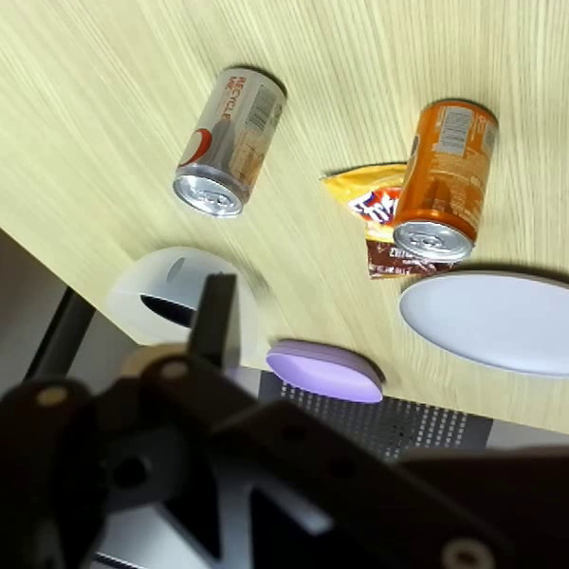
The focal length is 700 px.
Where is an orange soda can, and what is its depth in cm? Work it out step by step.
Position in the image: (437, 214)
Endpoints: (428, 259), (462, 101)
Apparent size = sqrt((462 - 428)**2 + (259 - 101)**2) = 162 px
Physical size ~ 10.7 cm
Distance from the camera = focal length * physical size / apparent size = 700 * 10.7 / 162 = 46.2 cm
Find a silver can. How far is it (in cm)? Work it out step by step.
Position in the image: (235, 129)
Endpoints: (202, 212), (255, 71)
Apparent size = sqrt((255 - 202)**2 + (212 - 71)**2) = 151 px
Physical size ~ 10.7 cm
Distance from the camera = focal length * physical size / apparent size = 700 * 10.7 / 151 = 49.6 cm
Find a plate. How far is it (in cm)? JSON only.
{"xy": [518, 321], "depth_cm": 74.0}
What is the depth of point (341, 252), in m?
0.721
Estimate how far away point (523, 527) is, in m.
0.084
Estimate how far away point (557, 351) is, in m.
0.782
